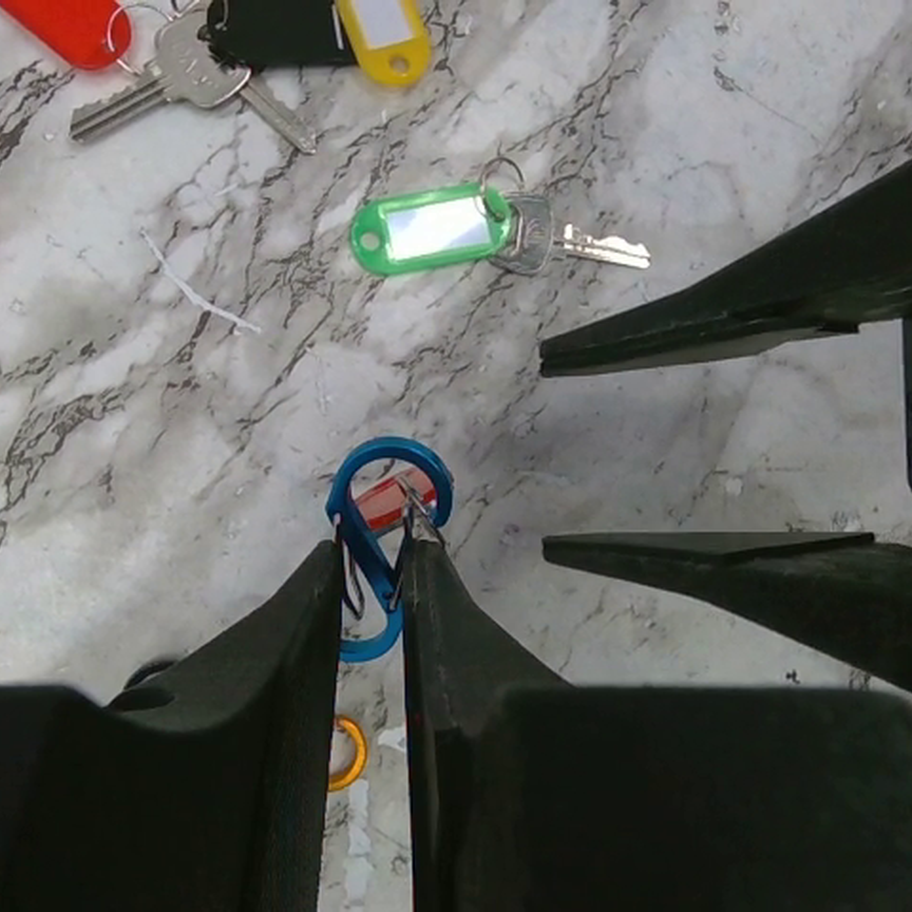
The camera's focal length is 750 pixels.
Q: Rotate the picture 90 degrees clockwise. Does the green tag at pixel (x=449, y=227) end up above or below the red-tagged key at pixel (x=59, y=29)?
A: Below
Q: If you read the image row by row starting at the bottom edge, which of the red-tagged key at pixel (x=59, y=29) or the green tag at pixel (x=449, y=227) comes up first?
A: The green tag
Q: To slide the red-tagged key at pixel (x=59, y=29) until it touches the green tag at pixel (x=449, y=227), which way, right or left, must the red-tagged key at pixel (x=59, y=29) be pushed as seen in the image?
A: Right
